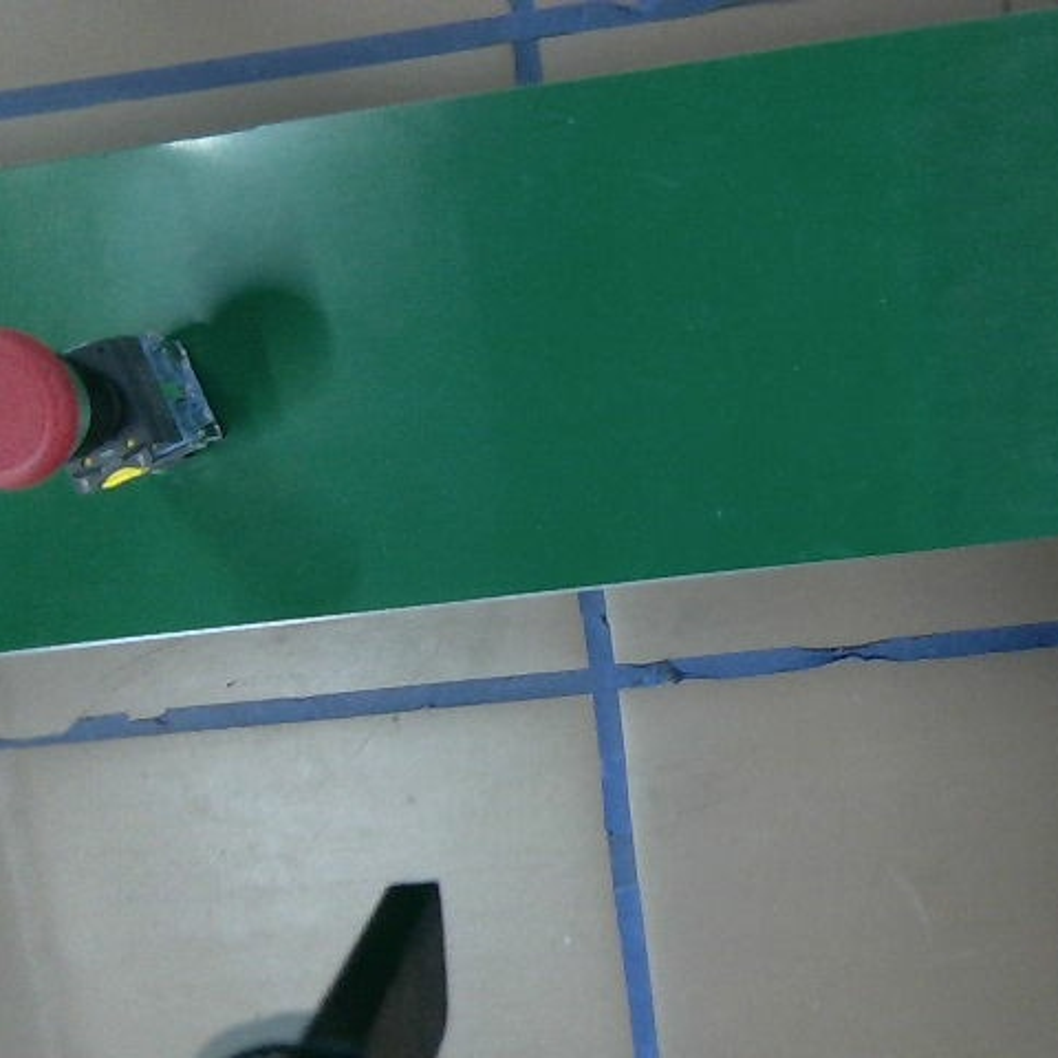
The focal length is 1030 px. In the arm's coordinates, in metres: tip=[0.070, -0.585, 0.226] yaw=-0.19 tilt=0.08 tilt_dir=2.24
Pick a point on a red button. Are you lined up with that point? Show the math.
Red button: pixel (23, 413)
Going straight down, the gripper lands at: (741, 644)
Error right in the picture: about -0.183 m
Error up in the picture: about 0.085 m
Picture right, in the arm's axes = (cos(yaw), sin(yaw)) = (cos(-0.19), sin(-0.19)) = (0.982, -0.189)
Picture up, in the arm's axes = (-sin(yaw), cos(yaw)) = (0.189, 0.982)
Move = error right * picture right + error up * picture up = -0.183 * (0.982, -0.189) + 0.085 * (0.189, 0.982) = (-0.164, 0.118) m
Goal = tip + move = (0.070, -0.585) + (-0.164, 0.118) = (-0.094, -0.467) m
Length of the move = sqrt((-0.164)^2 + 0.118^2) = 0.202 m
Lined up (within 0.02 m)? 0.202 >= 0.02, so no
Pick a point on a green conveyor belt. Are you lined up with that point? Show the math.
Green conveyor belt: pixel (1012, 276)
Going straight down, the gripper lands at: (741, 644)
Error right in the picture: about 0.080 m
Error up in the picture: about 0.121 m
Picture right, in the arm's axes = (cos(yaw), sin(yaw)) = (cos(-0.19), sin(-0.19)) = (0.982, -0.189)
Picture up, in the arm's axes = (-sin(yaw), cos(yaw)) = (0.189, 0.982)
Move = error right * picture right + error up * picture up = 0.080 * (0.982, -0.189) + 0.121 * (0.189, 0.982) = (0.101, 0.104) m
Goal = tip + move = (0.070, -0.585) + (0.101, 0.104) = (0.171, -0.481) m
Length of the move = sqrt(0.101^2 + 0.104^2) = 0.145 m
Lined up (within 0.02 m)? 0.145 >= 0.02, so no
